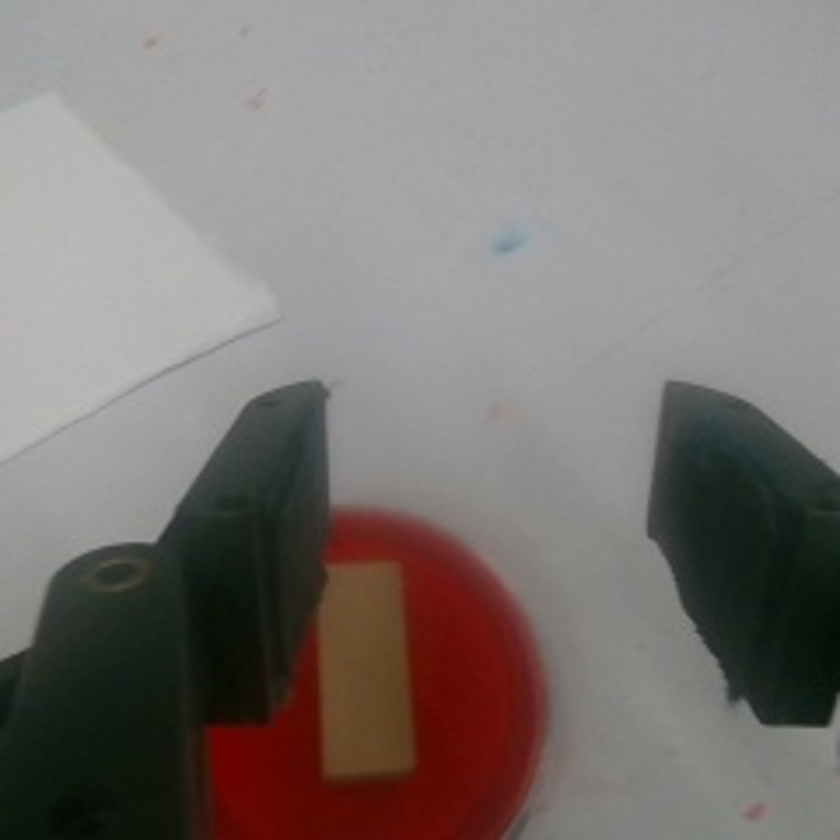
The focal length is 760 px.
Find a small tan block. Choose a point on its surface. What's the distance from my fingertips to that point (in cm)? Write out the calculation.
Where the fingertips would meet: at (493, 464), depth ≈ 11.2 cm
Small tan block: at (369, 670), depth ≈ 13.2 cm
Forward = object depth - fingertip depth = 13.2 - 11.2 = 2.0 cm
Right of the fingertips ≈ -2.0 cm
Down from the fingertips ≈ 3.7 cm
Total distance = sqrt(forward^2 + right^2 + down^2) = sqrt(2.0^2 + (-2.0)^2 + 3.7^2) = 4.7 cm
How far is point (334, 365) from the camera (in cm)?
20.1
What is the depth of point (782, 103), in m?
0.29
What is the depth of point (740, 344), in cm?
22.7
